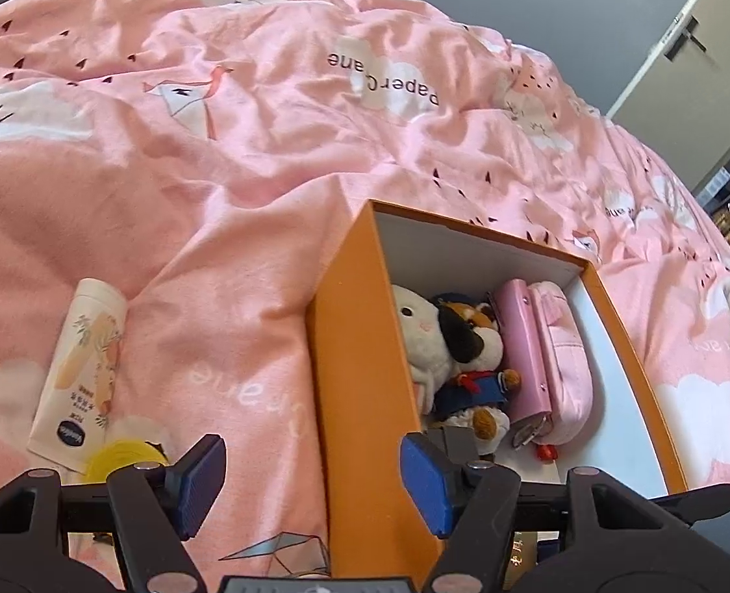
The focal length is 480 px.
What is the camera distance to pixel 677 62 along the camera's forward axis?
5.457 feet

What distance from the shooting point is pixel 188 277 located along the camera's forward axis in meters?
0.302

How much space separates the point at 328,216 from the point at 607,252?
1.459 feet

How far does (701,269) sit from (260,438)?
0.703 metres

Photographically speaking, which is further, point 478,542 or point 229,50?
point 229,50

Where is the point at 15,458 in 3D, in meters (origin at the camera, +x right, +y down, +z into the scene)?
(-0.167, 0.076, 0.179)

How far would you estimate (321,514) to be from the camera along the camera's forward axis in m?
0.267

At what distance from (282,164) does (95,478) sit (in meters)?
0.291

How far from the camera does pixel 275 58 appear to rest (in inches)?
20.73

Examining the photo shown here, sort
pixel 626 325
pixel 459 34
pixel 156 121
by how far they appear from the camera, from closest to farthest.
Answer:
pixel 156 121 < pixel 626 325 < pixel 459 34

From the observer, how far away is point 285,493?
257mm

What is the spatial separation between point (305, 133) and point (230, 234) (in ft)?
0.599

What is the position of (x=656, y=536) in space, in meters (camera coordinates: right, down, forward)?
(0.052, 0.039, 0.065)

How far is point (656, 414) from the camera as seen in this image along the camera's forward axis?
0.296 metres

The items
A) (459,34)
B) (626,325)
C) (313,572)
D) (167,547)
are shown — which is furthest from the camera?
(459,34)

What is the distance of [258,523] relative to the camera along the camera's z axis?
241 mm

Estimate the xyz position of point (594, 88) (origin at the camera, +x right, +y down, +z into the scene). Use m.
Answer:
(1.057, -0.951, 1.886)

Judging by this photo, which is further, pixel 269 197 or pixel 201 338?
pixel 269 197

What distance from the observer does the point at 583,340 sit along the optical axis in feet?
1.226

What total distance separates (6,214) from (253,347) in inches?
6.99

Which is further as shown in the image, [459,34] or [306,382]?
[459,34]

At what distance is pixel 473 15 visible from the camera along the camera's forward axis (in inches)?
68.53

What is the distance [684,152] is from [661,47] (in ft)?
1.913
